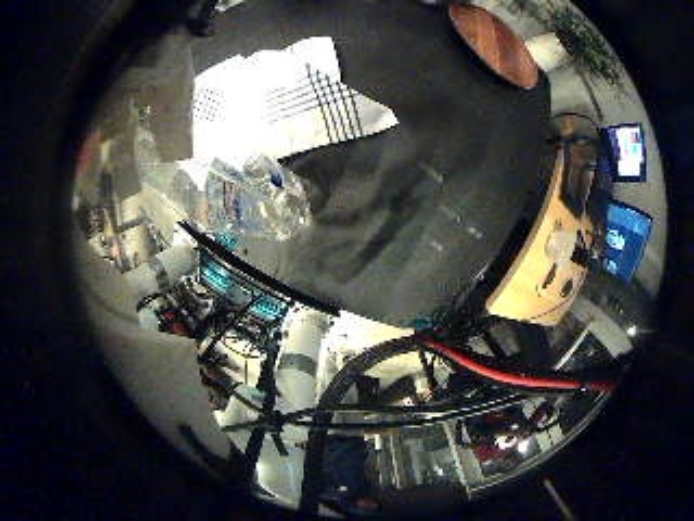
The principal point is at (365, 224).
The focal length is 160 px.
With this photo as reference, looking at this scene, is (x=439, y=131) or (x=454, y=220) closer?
(x=439, y=131)

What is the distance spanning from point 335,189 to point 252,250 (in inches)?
7.98

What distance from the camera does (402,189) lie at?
261mm

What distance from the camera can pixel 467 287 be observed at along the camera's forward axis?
12.91 inches

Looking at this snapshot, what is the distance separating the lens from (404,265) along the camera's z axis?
0.974ft

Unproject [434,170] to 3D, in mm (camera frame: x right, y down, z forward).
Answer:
(110, -84, 256)

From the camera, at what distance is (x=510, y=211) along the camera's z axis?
0.941 ft

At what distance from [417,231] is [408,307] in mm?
177

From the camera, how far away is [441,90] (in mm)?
220

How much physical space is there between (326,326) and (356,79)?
581 mm

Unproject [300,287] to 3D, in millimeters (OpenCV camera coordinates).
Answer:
(-138, 134, 294)

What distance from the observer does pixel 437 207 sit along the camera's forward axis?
27.2 centimetres

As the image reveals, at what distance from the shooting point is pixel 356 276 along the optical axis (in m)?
0.295

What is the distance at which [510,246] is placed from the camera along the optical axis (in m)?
0.869

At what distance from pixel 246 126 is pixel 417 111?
271 mm

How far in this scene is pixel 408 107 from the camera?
8.94 inches

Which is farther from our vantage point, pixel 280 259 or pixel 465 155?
pixel 280 259

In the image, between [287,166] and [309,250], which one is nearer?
[287,166]

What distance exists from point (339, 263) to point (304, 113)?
249 mm

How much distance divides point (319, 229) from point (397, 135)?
199 millimetres

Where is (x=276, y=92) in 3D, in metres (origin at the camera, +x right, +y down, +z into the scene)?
(-0.131, -0.180, 0.170)
